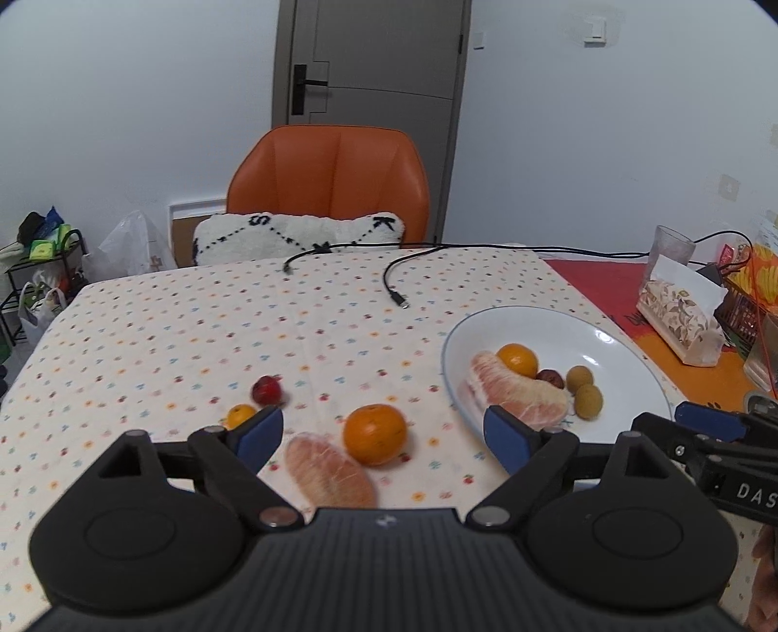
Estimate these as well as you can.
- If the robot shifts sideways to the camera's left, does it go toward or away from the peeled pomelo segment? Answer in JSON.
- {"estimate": "away from"}
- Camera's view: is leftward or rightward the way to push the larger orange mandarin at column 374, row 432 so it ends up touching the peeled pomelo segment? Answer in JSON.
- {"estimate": "rightward"}
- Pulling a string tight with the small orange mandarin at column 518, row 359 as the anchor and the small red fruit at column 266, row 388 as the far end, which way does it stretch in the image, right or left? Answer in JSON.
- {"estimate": "left"}
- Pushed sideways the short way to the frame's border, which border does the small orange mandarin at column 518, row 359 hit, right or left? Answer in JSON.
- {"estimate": "right"}
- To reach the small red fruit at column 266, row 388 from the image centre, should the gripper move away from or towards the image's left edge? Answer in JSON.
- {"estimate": "towards"}
